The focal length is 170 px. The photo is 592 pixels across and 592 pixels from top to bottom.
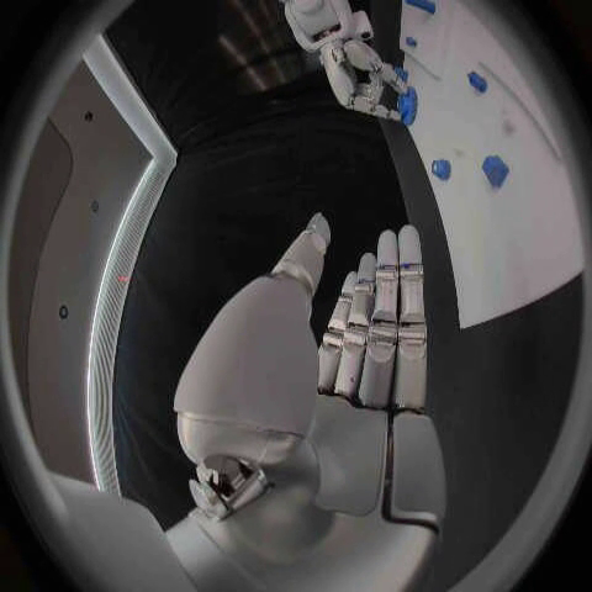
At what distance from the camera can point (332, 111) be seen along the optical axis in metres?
1.016

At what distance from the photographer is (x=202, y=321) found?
72.0cm

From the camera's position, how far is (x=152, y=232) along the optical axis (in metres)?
1.010

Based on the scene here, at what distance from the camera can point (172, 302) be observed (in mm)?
782

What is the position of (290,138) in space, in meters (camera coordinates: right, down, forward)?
(-0.057, -0.886, 0.992)

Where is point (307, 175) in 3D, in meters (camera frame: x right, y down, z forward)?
(0.051, -0.531, 0.842)

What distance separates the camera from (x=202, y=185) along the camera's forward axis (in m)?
1.028

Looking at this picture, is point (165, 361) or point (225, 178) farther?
point (225, 178)

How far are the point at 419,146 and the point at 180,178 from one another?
1711 mm

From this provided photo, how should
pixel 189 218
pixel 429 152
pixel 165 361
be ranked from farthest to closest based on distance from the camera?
pixel 189 218
pixel 165 361
pixel 429 152

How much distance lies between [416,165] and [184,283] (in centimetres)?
102.9

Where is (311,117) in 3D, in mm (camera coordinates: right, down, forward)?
(101, -1120, 1041)

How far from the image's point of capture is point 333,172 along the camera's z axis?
2.651 feet

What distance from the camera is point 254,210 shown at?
850 millimetres

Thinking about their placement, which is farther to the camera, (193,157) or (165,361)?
(193,157)

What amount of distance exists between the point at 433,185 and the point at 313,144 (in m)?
0.986

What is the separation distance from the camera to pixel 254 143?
1.063 m

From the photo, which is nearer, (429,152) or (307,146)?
(429,152)

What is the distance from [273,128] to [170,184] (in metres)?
1.021

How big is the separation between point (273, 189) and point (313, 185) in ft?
0.759

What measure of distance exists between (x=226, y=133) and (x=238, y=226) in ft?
3.471

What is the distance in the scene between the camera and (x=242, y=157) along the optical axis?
1038 millimetres

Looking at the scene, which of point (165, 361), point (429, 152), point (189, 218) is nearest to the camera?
point (429, 152)
